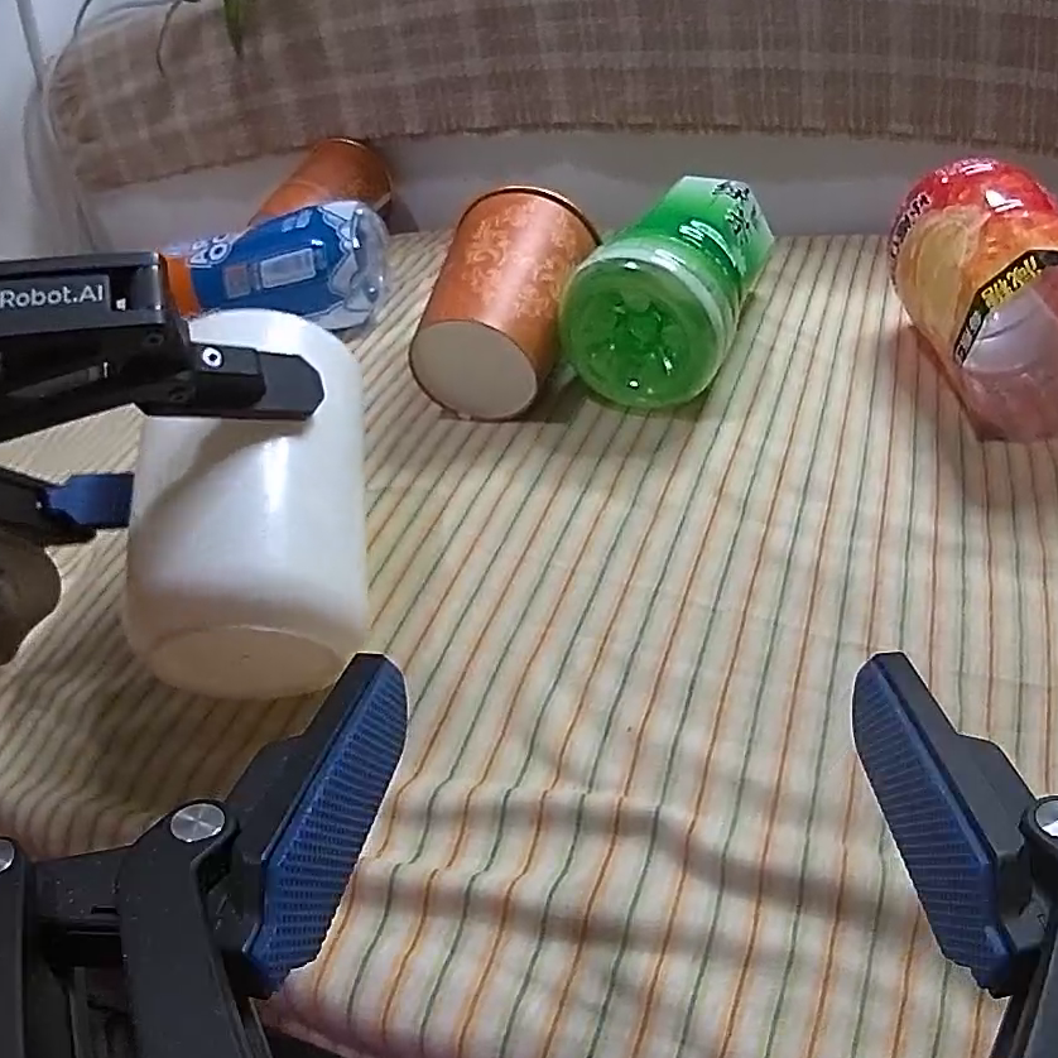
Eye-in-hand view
how far between the white cup seen at 249,513 and the orange cup seen at 487,342 12.5cm.
how wide the orange cup seen at 487,342 is? 5.1cm.
